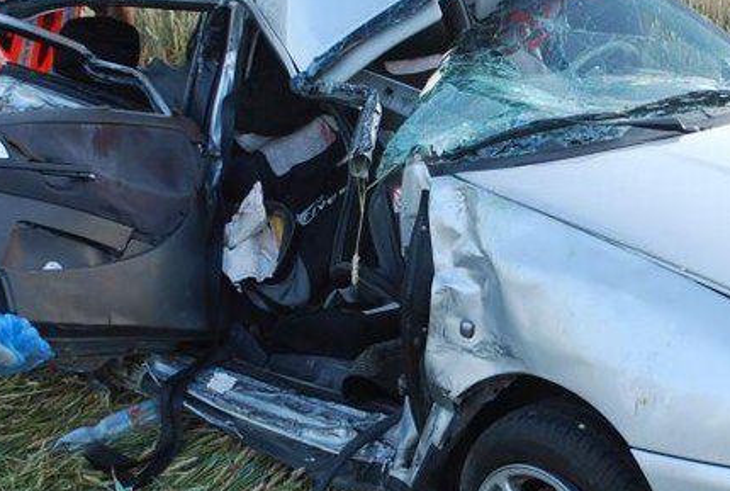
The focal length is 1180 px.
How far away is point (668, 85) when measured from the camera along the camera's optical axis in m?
3.27

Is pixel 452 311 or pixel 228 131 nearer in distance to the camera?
pixel 452 311

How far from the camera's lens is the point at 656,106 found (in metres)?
3.16

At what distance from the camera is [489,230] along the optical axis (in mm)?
2658

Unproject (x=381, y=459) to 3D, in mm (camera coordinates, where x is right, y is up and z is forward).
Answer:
(44, -556, 3084)

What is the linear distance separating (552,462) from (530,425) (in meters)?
0.10

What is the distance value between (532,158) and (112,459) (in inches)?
66.7

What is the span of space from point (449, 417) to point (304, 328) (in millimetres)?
1084

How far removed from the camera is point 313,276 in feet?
12.7

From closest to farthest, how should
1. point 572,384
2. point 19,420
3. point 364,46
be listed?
point 572,384 < point 364,46 < point 19,420

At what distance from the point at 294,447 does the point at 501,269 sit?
100cm

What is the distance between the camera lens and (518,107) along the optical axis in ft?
10.0

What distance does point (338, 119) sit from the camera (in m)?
3.57

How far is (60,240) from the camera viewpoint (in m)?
3.49

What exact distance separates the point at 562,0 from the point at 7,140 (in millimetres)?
1662

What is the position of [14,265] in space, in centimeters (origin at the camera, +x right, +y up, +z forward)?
(-94, -6, 336)

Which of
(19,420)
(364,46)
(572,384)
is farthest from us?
(19,420)

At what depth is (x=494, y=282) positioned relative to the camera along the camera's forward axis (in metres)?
2.60

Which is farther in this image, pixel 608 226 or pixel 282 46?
pixel 282 46

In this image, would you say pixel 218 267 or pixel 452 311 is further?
pixel 218 267

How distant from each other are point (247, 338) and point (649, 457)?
1.81 metres

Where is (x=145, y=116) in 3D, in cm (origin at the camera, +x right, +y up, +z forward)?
(-68, 40, 383)

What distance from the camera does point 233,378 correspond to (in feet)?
12.0
